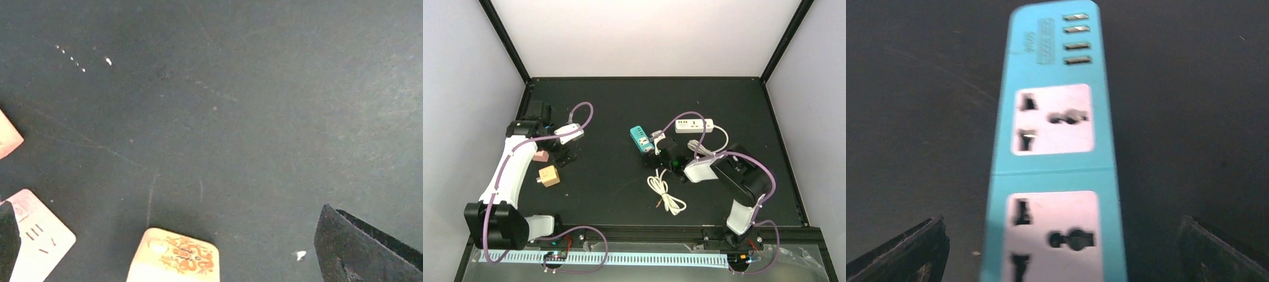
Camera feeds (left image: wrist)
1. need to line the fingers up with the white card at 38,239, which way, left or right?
Left, no doubt.
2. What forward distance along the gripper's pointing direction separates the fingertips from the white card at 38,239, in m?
Looks like 0.099 m.
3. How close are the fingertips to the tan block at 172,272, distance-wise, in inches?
4.9 in in a straight line.
